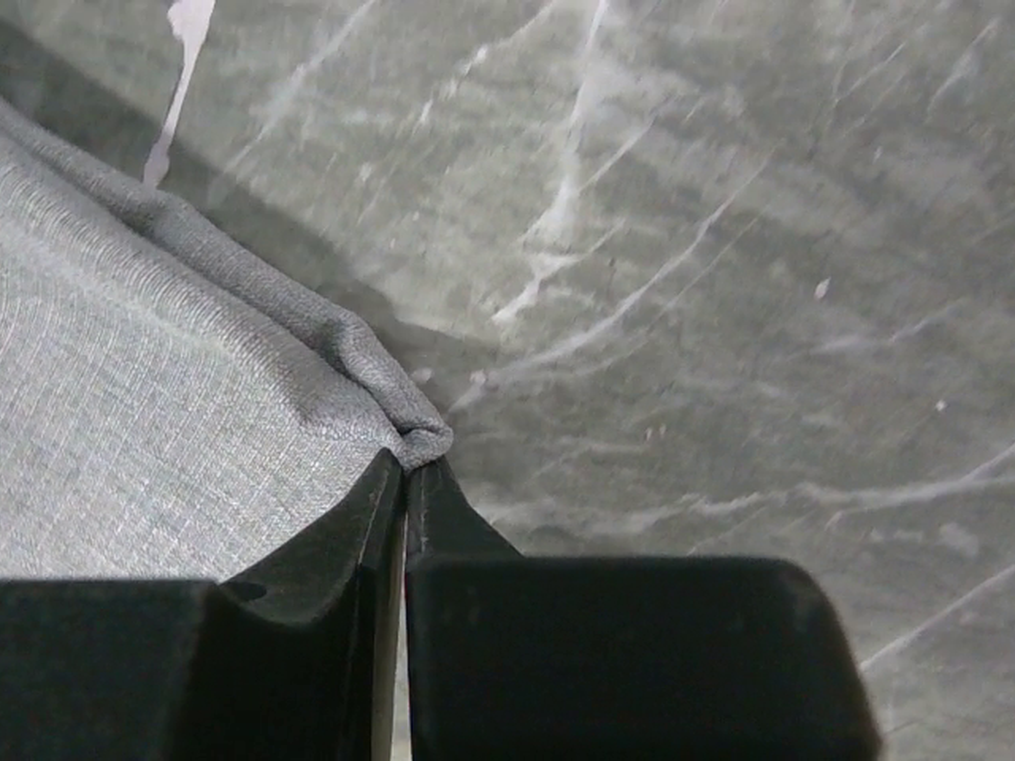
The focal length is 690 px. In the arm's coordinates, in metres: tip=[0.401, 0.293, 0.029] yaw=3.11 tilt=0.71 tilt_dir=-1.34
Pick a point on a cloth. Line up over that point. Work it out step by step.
Cloth: at (68, 400)
Spot straight below the gripper: (431, 442)
Offset right in the image ≈ -0.091 m
Offset up in the image ≈ 0.008 m
Image right, in the arm's axes = (cos(yaw), sin(yaw)) = (cos(3.11), sin(3.11)) = (-1.000, 0.032)
Image up, in the arm's axes = (-sin(yaw), cos(yaw)) = (-0.032, -1.000)
Move = offset right × image right + offset up × image up = -0.091 × (-1.000, 0.032) + 0.008 × (-0.032, -1.000) = (0.091, -0.011) m
Target = tip + move = (0.401, 0.293) + (0.091, -0.011) = (0.492, 0.282) m
Length of the move = √(0.091² + (-0.011)²) = 0.092 m
Already lined up (within 0.02 m)? 0.092 ≥ 0.02, so no
